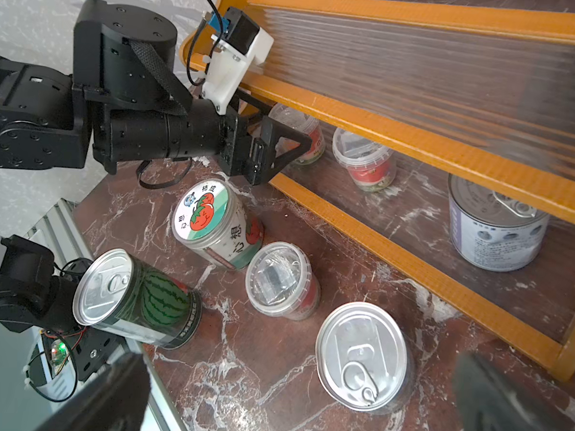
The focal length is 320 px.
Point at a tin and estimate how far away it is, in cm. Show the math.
Pixel: (497, 227)
Endpoints: (450, 214), (538, 250)
Apparent size = √((538 − 450)² + (250 − 214)²) = 95 px
Real size ≈ 7.7 cm
Distance from the camera = focal length × real size / apparent size = 320 × 7.7 / 95 = 25.9 cm
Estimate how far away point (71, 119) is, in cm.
27.0
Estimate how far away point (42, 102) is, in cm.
25.7
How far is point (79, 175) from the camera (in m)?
0.71
